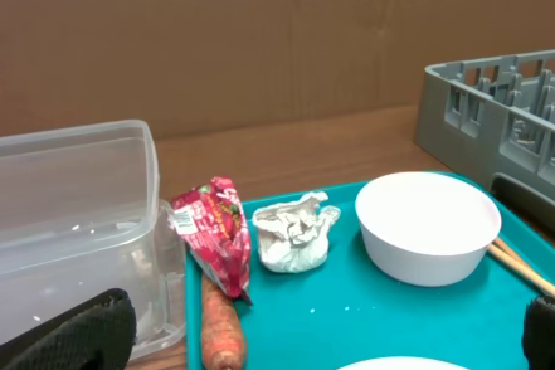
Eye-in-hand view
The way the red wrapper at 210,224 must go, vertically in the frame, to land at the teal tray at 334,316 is down.
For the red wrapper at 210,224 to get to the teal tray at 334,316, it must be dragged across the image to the right.
